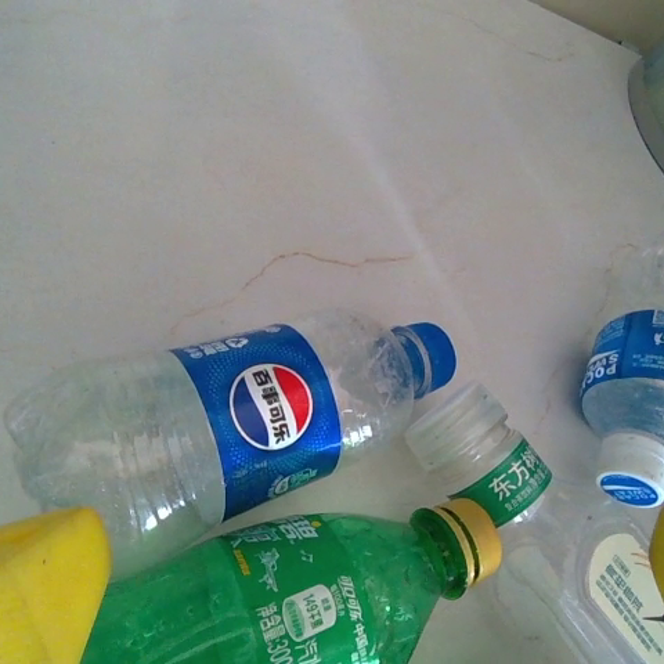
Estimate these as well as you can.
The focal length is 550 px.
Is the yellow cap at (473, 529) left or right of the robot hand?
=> right
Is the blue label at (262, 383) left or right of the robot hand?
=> left
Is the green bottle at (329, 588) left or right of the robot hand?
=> left
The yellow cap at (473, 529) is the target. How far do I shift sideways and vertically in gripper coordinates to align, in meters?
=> right by 0.035 m / down by 0.074 m
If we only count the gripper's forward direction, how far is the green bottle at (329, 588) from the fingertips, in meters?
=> around 0.033 m
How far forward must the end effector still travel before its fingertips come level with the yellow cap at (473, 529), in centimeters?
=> around 7.4 cm
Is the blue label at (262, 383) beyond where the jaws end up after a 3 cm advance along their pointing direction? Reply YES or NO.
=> YES
